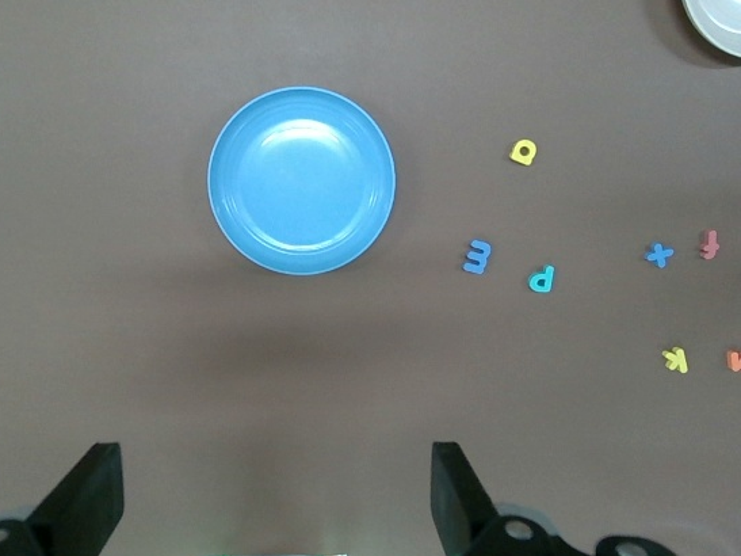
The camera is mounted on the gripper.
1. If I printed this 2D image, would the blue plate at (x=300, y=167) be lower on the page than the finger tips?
no
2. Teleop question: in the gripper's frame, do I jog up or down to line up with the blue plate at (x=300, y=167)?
up
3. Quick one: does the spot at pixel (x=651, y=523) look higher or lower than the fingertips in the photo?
lower
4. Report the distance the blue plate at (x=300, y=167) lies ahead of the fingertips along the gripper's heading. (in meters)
0.418
